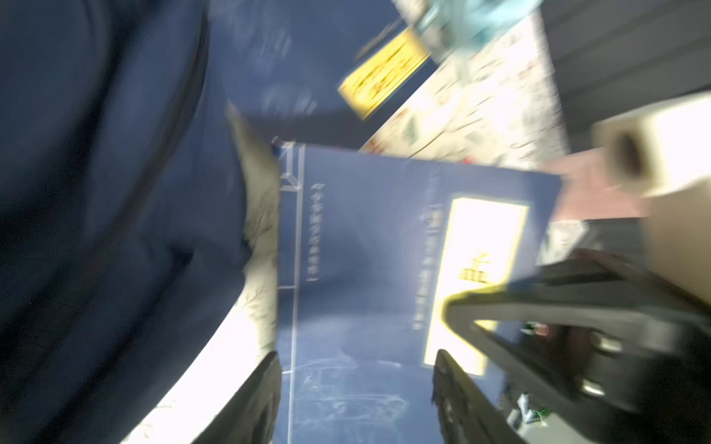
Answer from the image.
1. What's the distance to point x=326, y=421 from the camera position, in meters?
0.143
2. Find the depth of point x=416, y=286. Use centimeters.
13.1
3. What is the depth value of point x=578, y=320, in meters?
0.103
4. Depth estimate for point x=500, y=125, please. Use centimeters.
32.2
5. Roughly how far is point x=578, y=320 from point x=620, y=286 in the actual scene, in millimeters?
27
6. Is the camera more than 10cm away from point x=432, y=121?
Yes.
